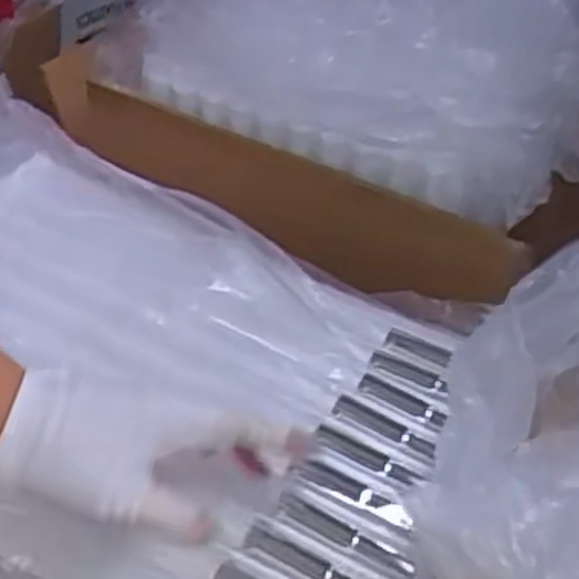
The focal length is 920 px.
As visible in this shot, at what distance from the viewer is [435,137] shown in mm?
652

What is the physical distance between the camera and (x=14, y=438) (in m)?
0.432

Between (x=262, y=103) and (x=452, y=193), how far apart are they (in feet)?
0.534

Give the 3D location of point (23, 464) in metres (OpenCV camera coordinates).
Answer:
(-0.125, 0.082, 0.425)

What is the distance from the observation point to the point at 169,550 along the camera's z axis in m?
0.478

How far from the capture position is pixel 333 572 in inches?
18.95

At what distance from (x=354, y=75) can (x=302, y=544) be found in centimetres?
35.7

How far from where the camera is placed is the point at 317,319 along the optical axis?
63.8 cm

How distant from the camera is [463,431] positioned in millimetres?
442

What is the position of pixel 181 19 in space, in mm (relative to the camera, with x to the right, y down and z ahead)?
(-87, -217, 736)

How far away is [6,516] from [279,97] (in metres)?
0.382

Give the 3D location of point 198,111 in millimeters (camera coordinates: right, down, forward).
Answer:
(-77, -151, 777)

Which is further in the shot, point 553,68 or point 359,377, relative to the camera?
point 553,68

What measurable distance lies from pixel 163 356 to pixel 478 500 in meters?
0.269

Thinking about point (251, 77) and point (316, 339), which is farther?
point (251, 77)

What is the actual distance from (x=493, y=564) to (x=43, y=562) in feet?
0.747

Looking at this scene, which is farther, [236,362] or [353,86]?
[353,86]

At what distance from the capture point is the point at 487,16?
759 millimetres

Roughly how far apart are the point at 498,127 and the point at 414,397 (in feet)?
0.688

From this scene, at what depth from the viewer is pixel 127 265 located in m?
0.637

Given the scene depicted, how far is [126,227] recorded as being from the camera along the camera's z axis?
2.168 ft
